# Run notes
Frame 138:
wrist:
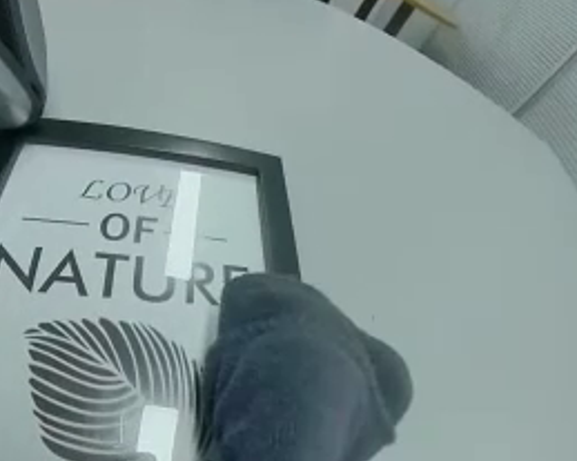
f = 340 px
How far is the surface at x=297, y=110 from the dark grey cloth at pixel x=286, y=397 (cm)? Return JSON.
{"estimate_cm": 23.3}
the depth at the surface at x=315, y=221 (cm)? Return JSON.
{"estimate_cm": 19.8}
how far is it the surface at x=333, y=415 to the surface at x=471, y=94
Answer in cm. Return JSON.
{"estimate_cm": 68.6}
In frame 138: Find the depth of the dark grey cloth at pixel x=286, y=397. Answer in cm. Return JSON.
{"estimate_cm": 8.3}
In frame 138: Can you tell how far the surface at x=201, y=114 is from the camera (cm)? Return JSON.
{"estimate_cm": 21.9}
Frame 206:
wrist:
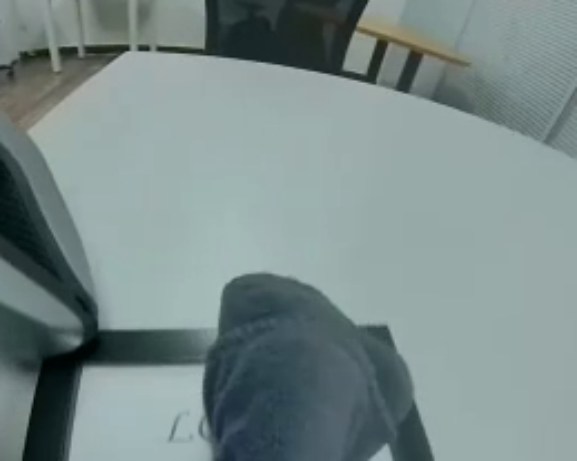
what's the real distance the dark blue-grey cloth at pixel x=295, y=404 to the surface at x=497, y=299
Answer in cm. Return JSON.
{"estimate_cm": 19.2}
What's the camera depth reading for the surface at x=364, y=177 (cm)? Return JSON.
{"estimate_cm": 29.4}
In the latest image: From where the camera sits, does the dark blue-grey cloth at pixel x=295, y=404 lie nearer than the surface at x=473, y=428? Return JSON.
{"estimate": true}
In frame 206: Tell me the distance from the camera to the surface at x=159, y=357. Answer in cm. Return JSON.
{"estimate_cm": 12.6}
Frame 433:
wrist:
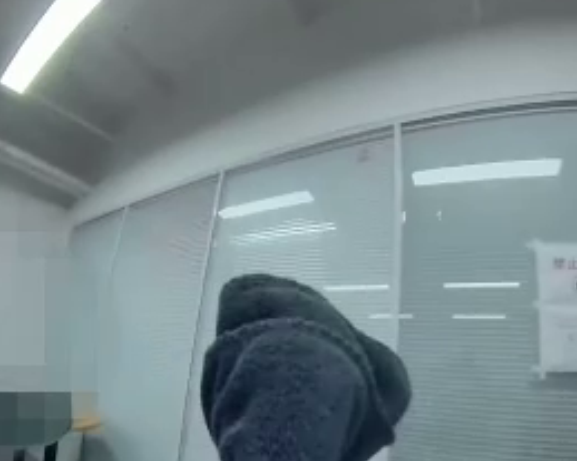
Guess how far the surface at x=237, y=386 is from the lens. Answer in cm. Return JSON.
{"estimate_cm": 8.8}
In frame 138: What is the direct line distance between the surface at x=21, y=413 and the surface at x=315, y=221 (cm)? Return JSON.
{"estimate_cm": 16.9}
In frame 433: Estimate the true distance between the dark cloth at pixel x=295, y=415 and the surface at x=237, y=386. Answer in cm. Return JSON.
{"estimate_cm": 2.0}
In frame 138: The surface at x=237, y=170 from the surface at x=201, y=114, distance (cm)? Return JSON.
{"estimate_cm": 5.9}
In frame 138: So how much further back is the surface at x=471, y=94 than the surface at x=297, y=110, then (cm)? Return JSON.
{"estimate_cm": 33.0}
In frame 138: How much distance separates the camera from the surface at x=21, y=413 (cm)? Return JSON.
{"estimate_cm": 8.2}
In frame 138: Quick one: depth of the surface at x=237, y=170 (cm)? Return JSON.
{"estimate_cm": 18.9}
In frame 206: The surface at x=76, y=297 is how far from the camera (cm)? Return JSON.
{"estimate_cm": 11.2}
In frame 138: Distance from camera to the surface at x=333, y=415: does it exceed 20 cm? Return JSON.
{"estimate": false}
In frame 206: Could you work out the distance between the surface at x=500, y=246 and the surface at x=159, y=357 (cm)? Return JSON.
{"estimate_cm": 27.4}
